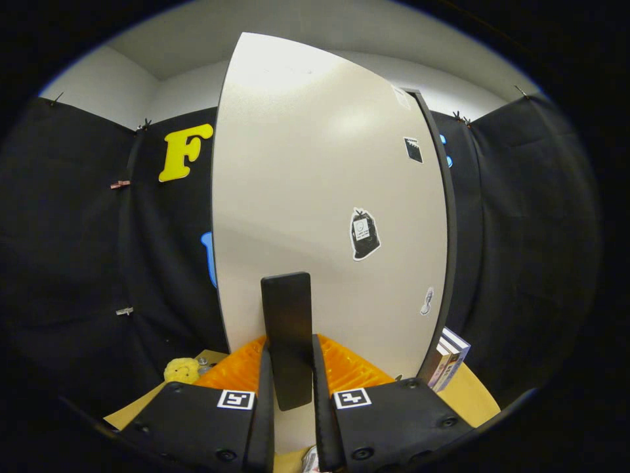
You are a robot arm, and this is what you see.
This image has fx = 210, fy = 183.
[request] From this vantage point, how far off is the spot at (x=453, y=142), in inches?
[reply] 33.7 inches
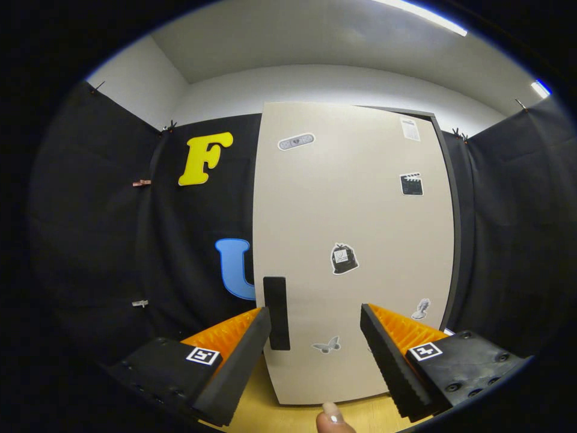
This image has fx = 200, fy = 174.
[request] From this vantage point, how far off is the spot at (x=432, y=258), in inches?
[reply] 10.5 inches
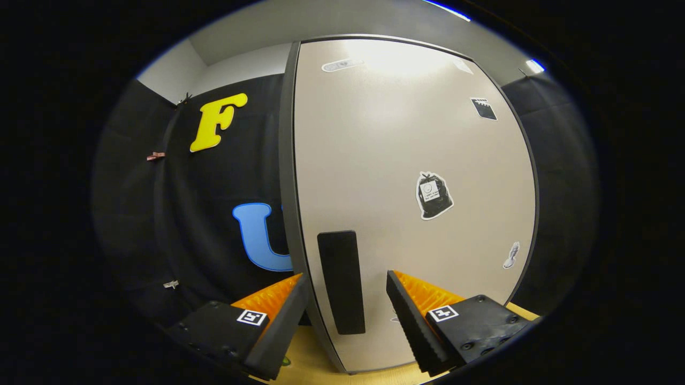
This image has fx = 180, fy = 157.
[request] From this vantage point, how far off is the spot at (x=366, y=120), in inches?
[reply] 6.7 inches
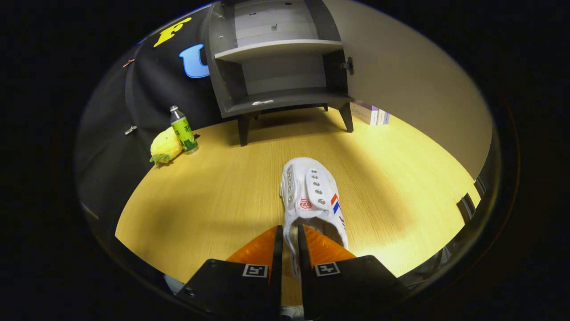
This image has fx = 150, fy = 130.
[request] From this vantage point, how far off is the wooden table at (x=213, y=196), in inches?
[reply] 10.8 inches
